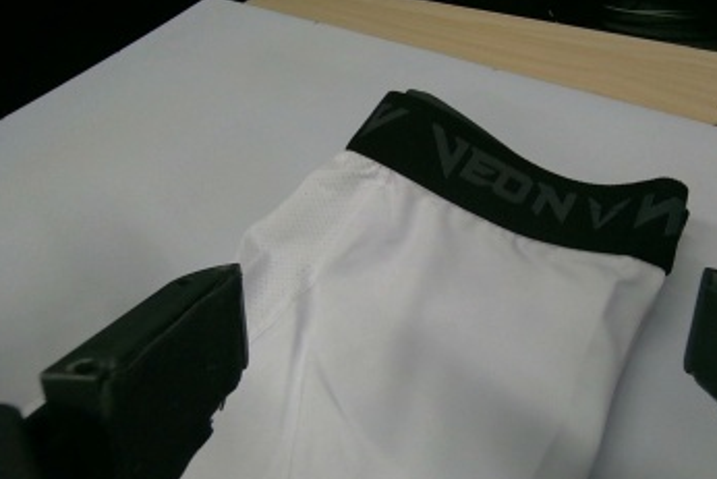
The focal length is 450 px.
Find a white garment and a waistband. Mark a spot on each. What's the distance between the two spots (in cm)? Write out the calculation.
White garment: pixel (438, 359), depth ~ 18.0 cm
Waistband: pixel (531, 191), depth ~ 19.2 cm
Offset across the image ~ 7.9 cm
Depth offset = 19.2 - 18.0 = 1.2 cm
Total distance = sqrt(offset across the image**2 + depth offset**2) = sqrt(7.9**2 + 1.2**2) = 8.0 cm
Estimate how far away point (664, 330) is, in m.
0.167
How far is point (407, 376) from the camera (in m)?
0.178
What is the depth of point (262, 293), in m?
0.220
